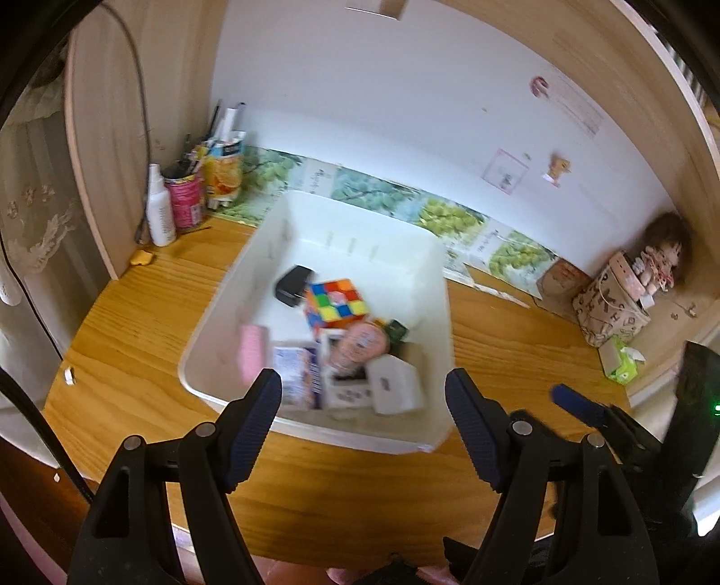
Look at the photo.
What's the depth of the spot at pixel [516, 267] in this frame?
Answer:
56.9 centimetres
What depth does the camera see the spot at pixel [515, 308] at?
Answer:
50.7 centimetres
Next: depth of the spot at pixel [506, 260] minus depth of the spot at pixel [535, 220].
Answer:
9.3 centimetres
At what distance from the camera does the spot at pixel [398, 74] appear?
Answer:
31.8 centimetres
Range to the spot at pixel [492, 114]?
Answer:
33.8 centimetres
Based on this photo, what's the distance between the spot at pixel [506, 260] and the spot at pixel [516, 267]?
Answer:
3.7 centimetres
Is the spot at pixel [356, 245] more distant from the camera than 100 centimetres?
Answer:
no
